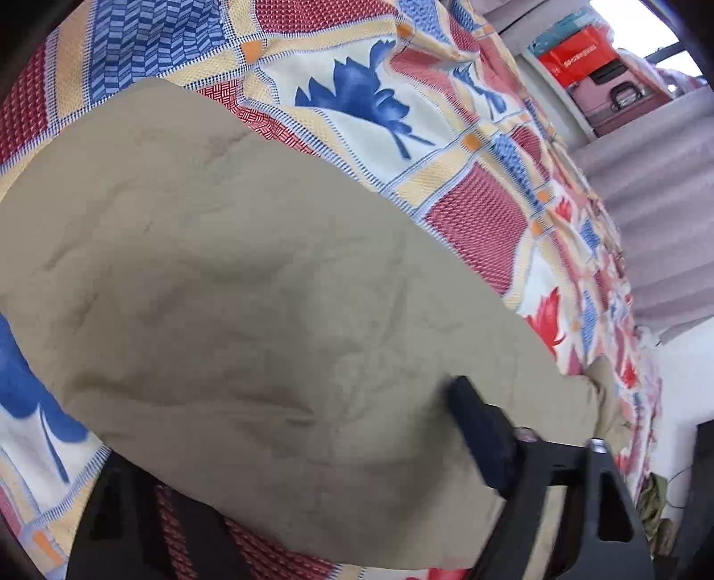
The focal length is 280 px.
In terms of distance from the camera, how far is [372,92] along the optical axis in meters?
0.169

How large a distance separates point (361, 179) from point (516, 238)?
176 millimetres

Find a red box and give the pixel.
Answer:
(576,56)

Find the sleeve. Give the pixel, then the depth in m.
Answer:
(250, 295), 0.085 m

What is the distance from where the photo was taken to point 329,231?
0.103 m

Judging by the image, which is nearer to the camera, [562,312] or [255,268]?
[255,268]

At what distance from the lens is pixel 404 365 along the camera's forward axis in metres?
0.106

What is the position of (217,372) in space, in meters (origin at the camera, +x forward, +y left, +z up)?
(0.073, 0.043, -0.020)

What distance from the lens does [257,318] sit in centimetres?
8.4

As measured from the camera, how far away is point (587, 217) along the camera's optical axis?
1.501ft

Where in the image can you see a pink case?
[620,101]

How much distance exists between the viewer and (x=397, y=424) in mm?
98

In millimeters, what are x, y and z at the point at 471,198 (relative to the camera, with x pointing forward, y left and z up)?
(200, -91, 87)

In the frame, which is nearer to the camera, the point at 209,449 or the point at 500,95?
the point at 209,449

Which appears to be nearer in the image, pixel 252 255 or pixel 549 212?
pixel 252 255

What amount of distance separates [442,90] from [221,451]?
351 millimetres

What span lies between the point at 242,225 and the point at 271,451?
7.3 cm

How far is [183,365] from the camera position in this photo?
0.223 ft

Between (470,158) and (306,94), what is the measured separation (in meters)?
0.160

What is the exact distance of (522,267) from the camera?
0.768ft
